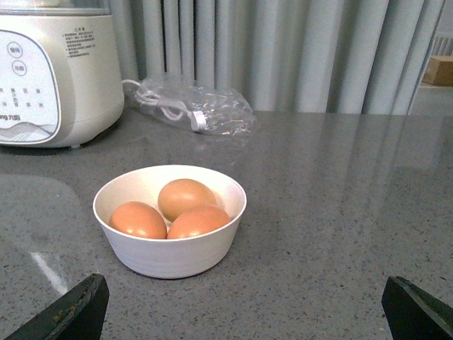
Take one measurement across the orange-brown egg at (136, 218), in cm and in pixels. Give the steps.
Real size ≈ 4.0 cm
Opposite edges: (113, 213), (165, 226)
Size in the image = √((165 − 113)² + (226 − 213)²) = 54 px
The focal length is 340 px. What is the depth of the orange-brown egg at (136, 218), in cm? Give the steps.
Distance = focal length × real size / size in the image = 340 × 4.0 / 54 = 25.2 cm
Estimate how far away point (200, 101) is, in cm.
54.8
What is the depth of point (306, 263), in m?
0.27
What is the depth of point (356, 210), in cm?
34.5
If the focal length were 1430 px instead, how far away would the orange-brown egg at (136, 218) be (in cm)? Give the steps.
Distance = focal length × real size / size in the image = 1430 × 4.0 / 54 = 105.9 cm
